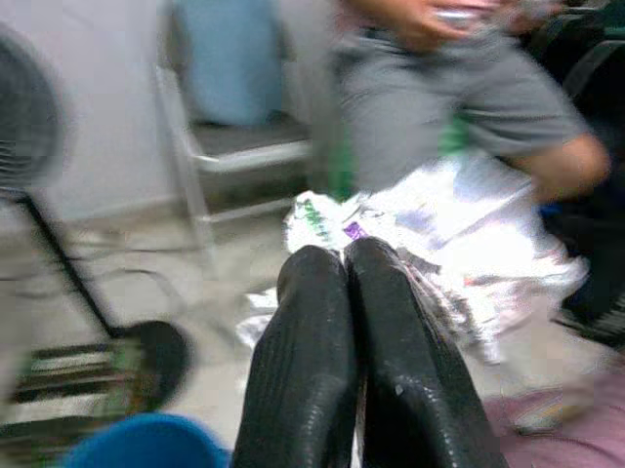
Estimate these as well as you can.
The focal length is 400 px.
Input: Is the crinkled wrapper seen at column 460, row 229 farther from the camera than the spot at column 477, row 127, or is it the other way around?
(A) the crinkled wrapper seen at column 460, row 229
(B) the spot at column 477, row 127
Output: B
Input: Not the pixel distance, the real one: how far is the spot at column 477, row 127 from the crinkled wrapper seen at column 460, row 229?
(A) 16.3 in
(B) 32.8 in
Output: B
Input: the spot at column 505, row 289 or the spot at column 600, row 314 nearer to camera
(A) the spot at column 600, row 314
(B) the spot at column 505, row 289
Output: B
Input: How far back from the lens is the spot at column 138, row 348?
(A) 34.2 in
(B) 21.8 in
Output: A
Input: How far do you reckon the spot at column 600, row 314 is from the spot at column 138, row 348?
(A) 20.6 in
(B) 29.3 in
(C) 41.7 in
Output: C
